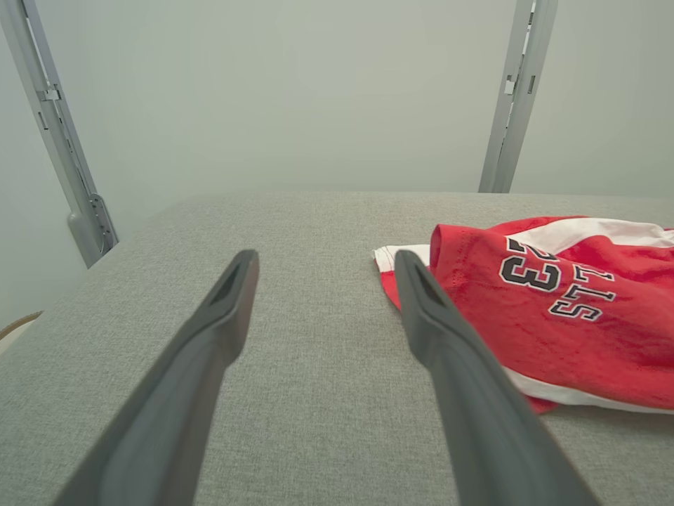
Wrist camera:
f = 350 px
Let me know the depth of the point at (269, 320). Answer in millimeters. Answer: About 279 mm from the camera.
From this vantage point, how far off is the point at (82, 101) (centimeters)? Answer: Maybe 71.8 cm.
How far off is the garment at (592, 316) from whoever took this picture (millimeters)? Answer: The garment at (592, 316) sits about 204 mm away.
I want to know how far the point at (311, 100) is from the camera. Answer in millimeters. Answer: It's roughly 721 mm from the lens.
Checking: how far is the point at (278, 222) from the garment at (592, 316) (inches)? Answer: The distance is about 12.5 in.
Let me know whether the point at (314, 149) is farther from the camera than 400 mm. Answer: yes
